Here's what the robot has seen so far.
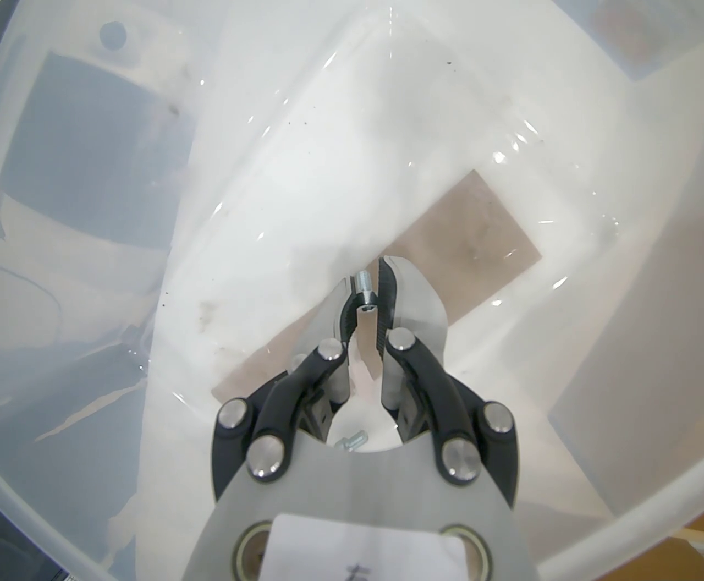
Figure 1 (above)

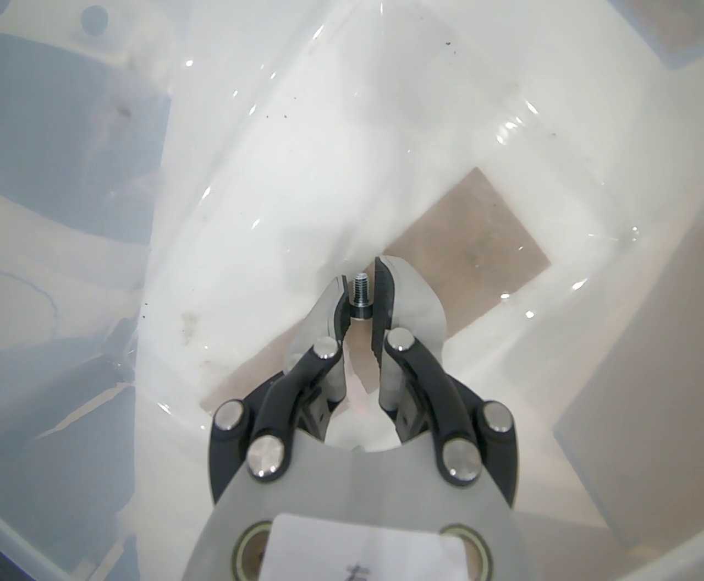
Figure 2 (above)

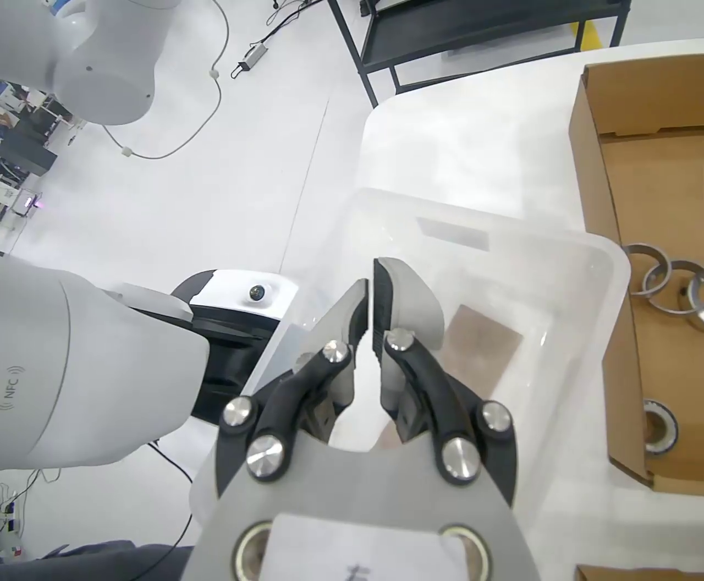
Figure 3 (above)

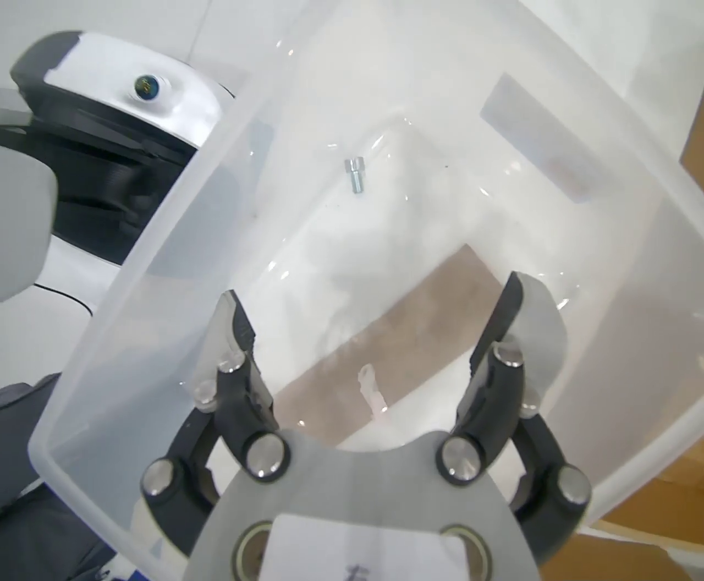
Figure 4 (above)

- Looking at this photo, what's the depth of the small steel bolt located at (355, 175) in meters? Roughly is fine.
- 0.18 m
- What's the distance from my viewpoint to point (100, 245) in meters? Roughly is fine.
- 0.56 m
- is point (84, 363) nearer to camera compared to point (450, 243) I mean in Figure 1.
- nope
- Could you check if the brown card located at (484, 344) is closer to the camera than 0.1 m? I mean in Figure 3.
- nope
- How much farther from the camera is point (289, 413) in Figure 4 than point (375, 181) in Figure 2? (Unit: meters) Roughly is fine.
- 0.09 m
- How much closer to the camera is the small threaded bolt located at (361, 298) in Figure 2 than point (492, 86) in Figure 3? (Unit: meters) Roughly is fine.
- 0.23 m
